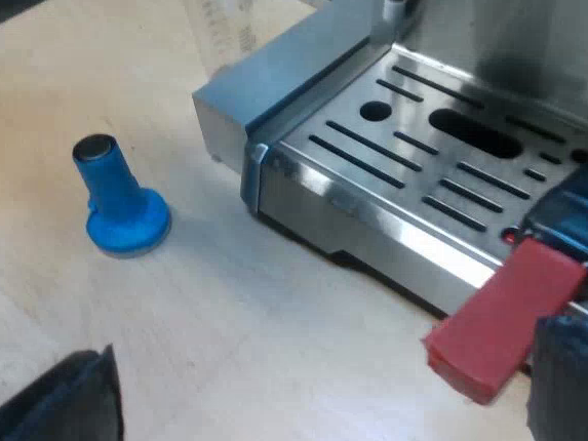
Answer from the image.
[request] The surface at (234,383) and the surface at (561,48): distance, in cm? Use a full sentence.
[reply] Between the surface at (234,383) and the surface at (561,48), the distance is 24.4cm.
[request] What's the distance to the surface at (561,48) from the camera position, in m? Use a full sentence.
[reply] The z-distance from the camera to the surface at (561,48) is 0.330m.
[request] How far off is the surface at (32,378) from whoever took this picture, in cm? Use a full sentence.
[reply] The surface at (32,378) appears at a camera distance of 34.0cm.
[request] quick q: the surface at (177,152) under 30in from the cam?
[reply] Yes
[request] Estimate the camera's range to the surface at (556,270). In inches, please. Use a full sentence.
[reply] The surface at (556,270) appears at a camera distance of 6.7in.
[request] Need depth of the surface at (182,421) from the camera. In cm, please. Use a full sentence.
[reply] The surface at (182,421) is at a depth of 31.5cm.
